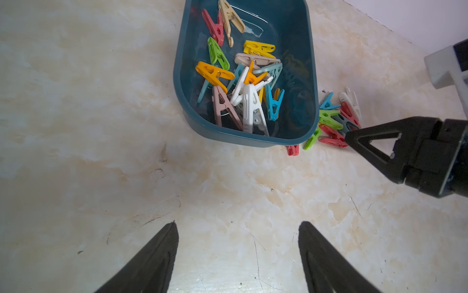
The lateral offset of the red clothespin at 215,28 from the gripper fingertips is 0.03 meters left.
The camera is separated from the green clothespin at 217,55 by 0.21 meters.
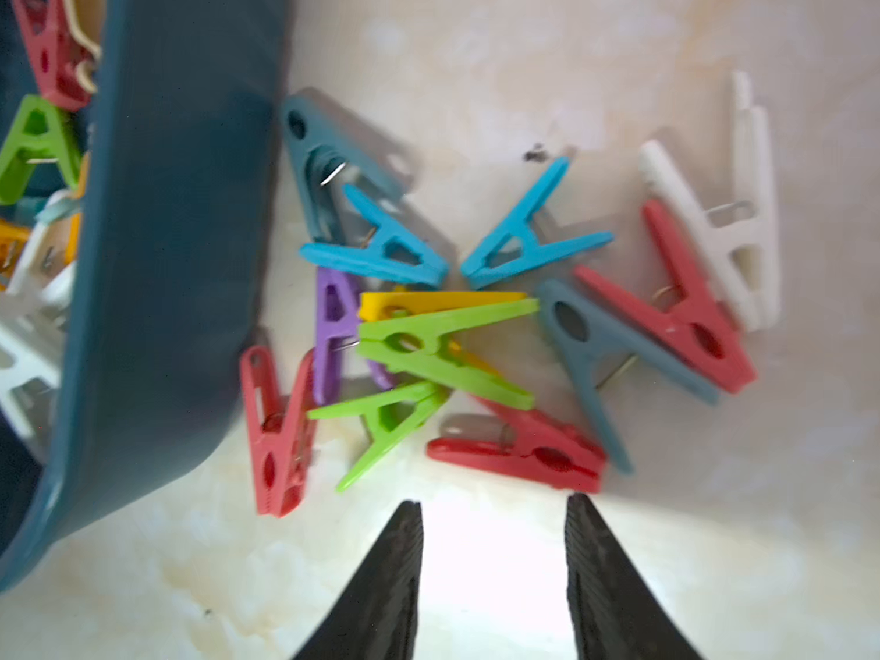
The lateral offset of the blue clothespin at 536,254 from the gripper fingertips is 0.01 meters right.
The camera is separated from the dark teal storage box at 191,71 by 0.11 meters.
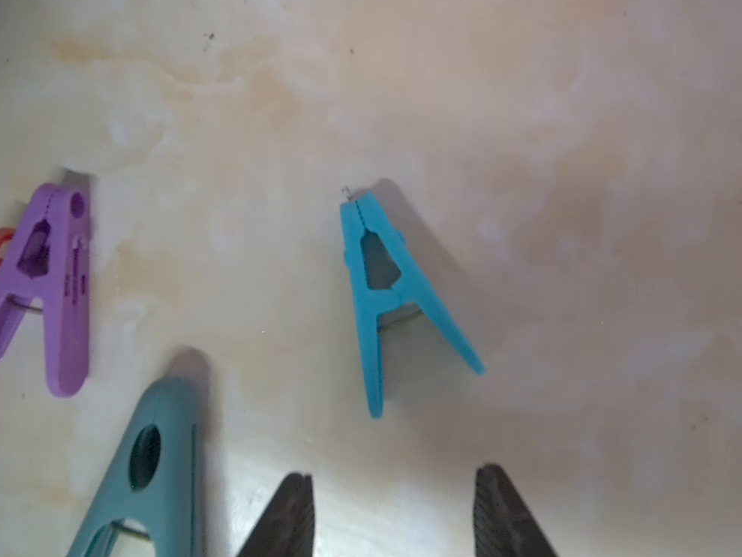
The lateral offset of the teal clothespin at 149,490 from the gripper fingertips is 0.06 meters left.
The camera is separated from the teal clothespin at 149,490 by 0.12 meters.
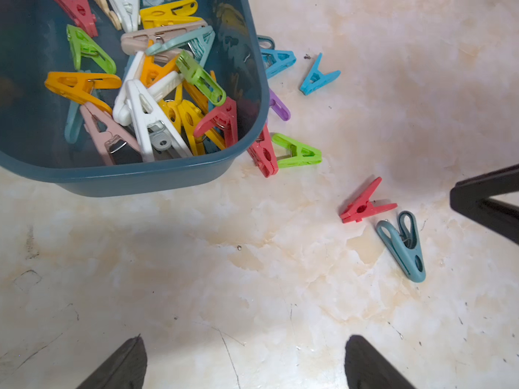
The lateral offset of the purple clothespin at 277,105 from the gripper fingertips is 0.03 meters right.
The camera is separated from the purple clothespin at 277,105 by 0.23 meters.
